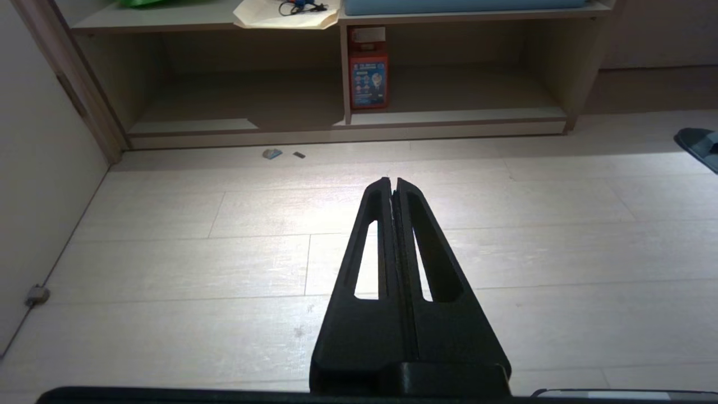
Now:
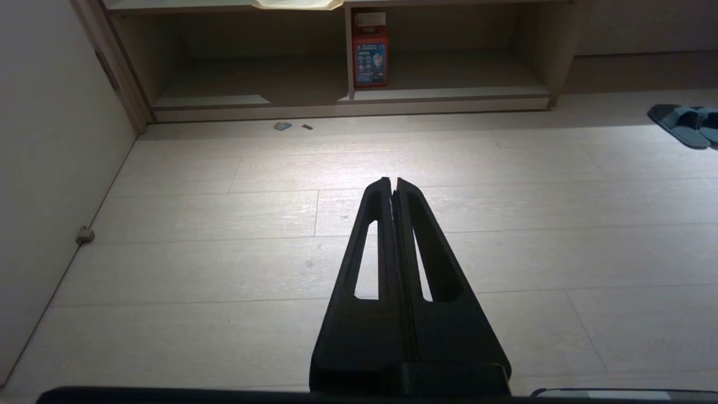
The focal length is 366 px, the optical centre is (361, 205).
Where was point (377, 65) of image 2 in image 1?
[376, 86]
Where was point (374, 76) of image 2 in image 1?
[373, 98]
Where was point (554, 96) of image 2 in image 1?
[572, 119]
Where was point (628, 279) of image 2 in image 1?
[675, 353]
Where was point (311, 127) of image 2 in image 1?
[303, 154]
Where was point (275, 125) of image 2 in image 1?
[263, 153]
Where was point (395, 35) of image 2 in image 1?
[396, 52]
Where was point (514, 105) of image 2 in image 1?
[527, 130]
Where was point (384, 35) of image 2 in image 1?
[384, 53]
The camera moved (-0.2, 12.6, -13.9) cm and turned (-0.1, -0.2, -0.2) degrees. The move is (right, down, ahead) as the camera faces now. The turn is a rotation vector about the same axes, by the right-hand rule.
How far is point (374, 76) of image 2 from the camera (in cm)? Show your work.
Match in image 1: (373, 98)
Lens distortion: small
Corrected for the turn = (373, 98) rotated by (0.1, 0.2, 0.2) degrees = (375, 97)
Shift in y = 97 − 76 = 21 px
Pixels from centre = 97 − 205 = -108 px
Depth = (focal length × move down − pixels from centre × move ahead) ÷ shift = (366 × 12.6 − (-108) × (-13.9)) ÷ 21 = (4611.6 − 1501.2) ÷ 21 = 3110.4 ÷ 21 = 148.1 cm
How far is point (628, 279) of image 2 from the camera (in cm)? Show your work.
Match in image 1: (675, 353)
Lens distortion: small
Corrected for the turn = (675, 353) rotated by (0.1, 0.2, 0.2) degrees = (676, 354)
Shift in y = 354 − 279 = 75 px
Pixels from centre = 354 − 205 = 149 px
Depth = (focal length × move down − pixels from centre × move ahead) ÷ shift = (366 × 12.6 − 149 × (-13.9)) ÷ 75 = (4611.6 − (-2071.1)) ÷ 75 = 6682.7 ÷ 75 = 89.1 cm
